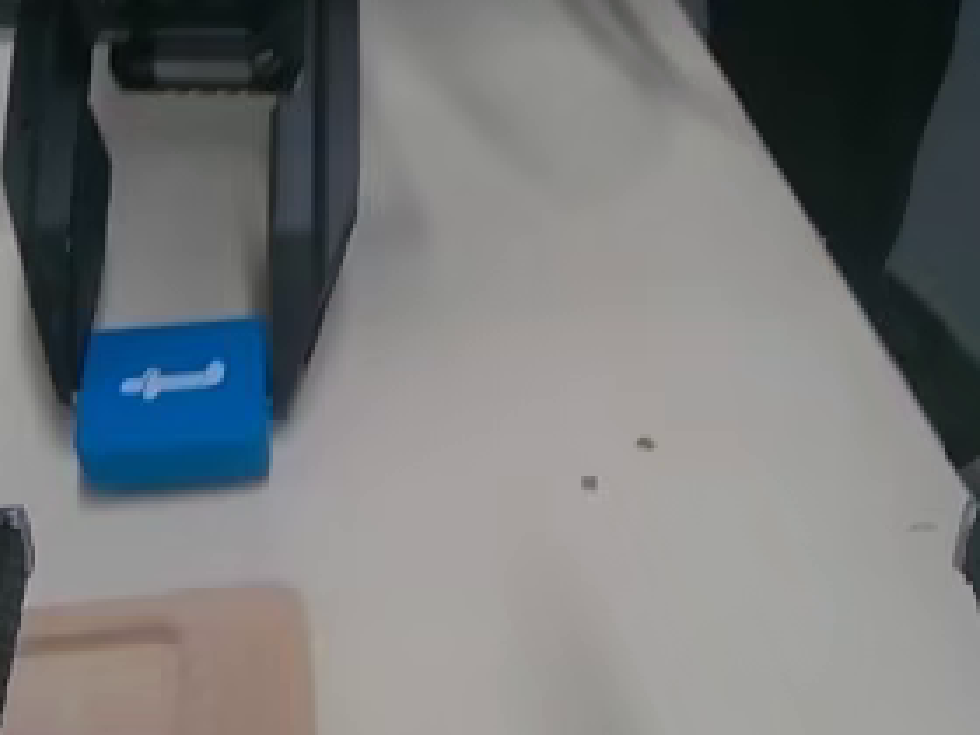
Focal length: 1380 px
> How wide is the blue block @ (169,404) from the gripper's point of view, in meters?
0.031 m
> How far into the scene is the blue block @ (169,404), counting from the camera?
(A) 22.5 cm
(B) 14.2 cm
A
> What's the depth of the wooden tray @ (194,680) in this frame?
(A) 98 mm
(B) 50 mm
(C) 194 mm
C
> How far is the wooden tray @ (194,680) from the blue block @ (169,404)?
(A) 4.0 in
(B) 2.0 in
B
